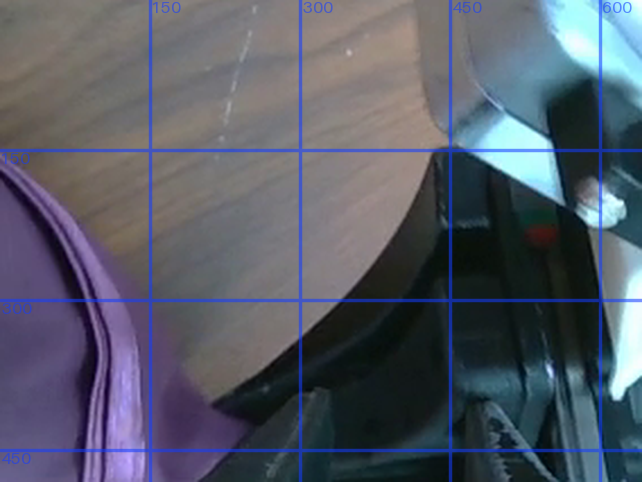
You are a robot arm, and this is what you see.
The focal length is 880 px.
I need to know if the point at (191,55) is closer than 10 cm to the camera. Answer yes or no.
no
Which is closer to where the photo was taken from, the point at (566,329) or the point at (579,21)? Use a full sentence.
Between the point at (566,329) and the point at (579,21), the lens is nearest to the point at (579,21).
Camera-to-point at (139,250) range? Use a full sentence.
From the lens, the point at (139,250) is about 23.4 cm away.
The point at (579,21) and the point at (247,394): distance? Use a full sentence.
The distance from the point at (579,21) to the point at (247,394) is 13.9 cm.
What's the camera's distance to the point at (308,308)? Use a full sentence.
The scene depth at the point at (308,308) is 30.8 cm.
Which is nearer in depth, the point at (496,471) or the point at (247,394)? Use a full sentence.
In the depth comparison of the point at (496,471) and the point at (247,394), the closer one is the point at (496,471).
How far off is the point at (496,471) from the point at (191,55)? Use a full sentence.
The point at (191,55) and the point at (496,471) are 16.3 cm apart.
